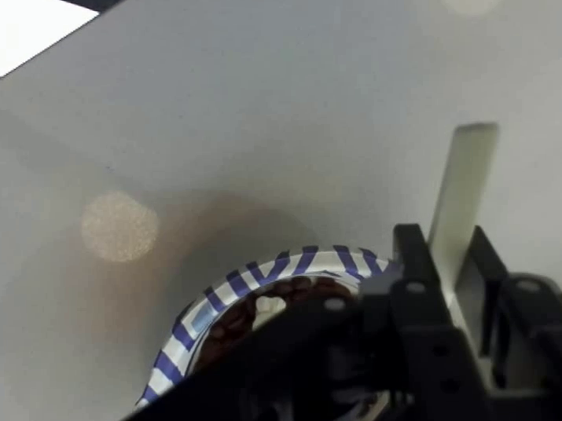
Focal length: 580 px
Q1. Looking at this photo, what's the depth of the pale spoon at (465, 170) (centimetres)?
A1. 14.5

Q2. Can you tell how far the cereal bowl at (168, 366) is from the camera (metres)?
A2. 0.242

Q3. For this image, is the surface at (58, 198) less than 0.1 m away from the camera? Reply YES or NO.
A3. NO

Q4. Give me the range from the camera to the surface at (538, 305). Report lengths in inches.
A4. 4.6

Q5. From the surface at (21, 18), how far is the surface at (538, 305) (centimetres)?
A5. 96.5

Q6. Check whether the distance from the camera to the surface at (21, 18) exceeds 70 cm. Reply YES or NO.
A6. YES

